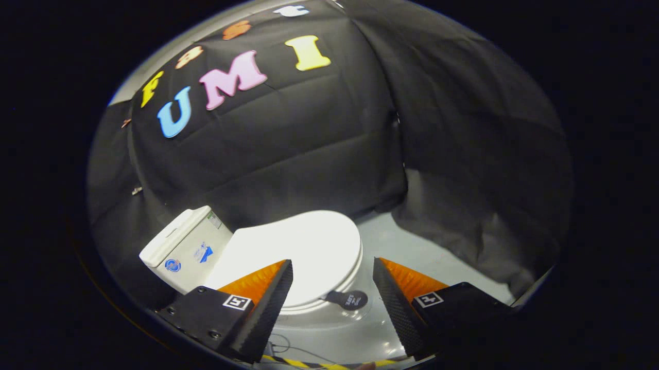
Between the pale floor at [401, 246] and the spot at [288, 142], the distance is 0.886 metres.
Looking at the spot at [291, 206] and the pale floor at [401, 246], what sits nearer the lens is the pale floor at [401, 246].
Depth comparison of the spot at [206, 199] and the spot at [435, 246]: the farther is the spot at [206, 199].
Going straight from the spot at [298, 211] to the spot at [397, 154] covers 0.744 metres.
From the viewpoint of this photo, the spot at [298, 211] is 1.029 metres away.
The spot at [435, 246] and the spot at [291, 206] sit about 0.880 metres from each other.
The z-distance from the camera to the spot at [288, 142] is 0.815 metres.
